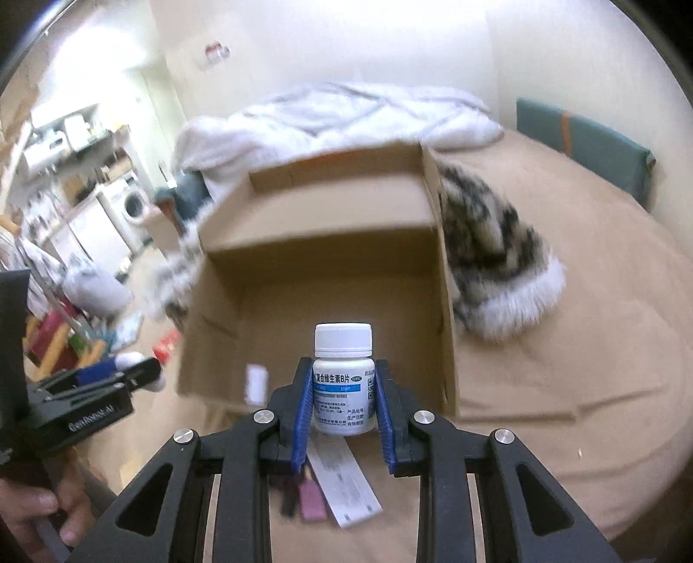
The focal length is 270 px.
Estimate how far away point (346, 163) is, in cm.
37.2
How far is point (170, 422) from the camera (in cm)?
30.1
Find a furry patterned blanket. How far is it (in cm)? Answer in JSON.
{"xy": [509, 276], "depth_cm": 32.3}
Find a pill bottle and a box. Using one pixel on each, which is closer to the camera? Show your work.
Pill bottle: at (342, 368), depth ≈ 10.2 cm
Box: at (338, 237), depth ≈ 26.9 cm
Comparison: 10.2 < 26.9
Answer: pill bottle
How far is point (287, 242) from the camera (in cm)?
28.1
